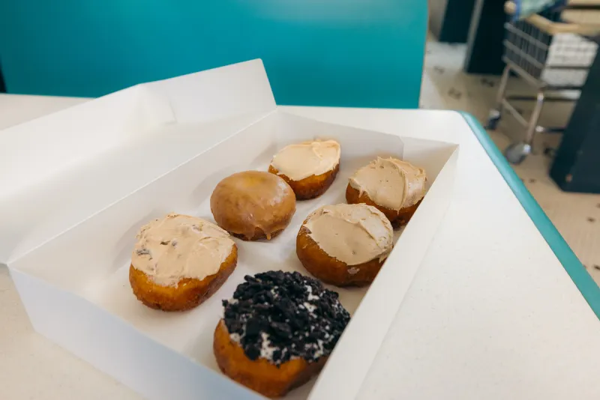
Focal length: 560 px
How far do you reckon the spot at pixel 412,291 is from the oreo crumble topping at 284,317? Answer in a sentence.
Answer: Measured point to point, the spot at pixel 412,291 and the oreo crumble topping at 284,317 are 12.4 cm apart.
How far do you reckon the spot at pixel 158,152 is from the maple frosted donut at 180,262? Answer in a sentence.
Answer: Measured point to point, the spot at pixel 158,152 and the maple frosted donut at 180,262 are 20.8 cm apart.
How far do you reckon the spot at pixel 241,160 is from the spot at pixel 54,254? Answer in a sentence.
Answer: Measured point to point, the spot at pixel 241,160 and the spot at pixel 54,254 are 24.2 cm apart.
